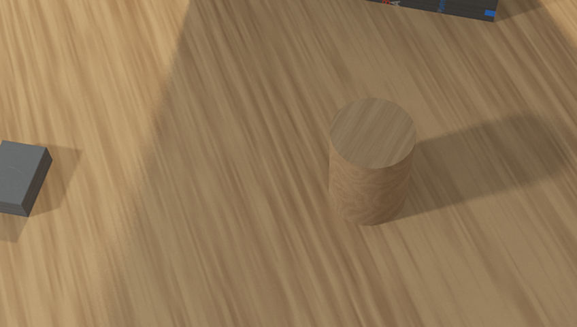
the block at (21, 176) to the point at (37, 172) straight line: 8 millimeters.
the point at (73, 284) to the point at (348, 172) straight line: 150 millimeters.
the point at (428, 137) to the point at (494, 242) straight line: 72 millimeters.
